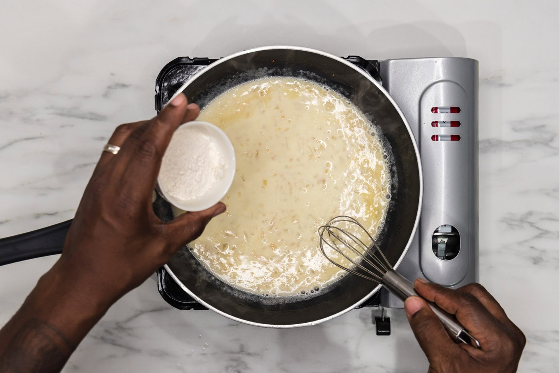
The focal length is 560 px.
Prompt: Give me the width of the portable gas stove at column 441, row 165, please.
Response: around 32.9 cm

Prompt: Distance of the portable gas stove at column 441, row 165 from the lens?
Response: around 55.7 cm

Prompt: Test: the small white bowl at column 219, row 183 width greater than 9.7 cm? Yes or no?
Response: no

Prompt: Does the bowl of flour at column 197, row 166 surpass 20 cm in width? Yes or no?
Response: no

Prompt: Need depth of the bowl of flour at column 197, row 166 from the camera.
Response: around 47.9 cm

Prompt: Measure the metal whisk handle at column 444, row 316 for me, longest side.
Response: around 10.4 cm

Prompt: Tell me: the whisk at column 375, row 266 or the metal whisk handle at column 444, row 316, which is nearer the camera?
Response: the metal whisk handle

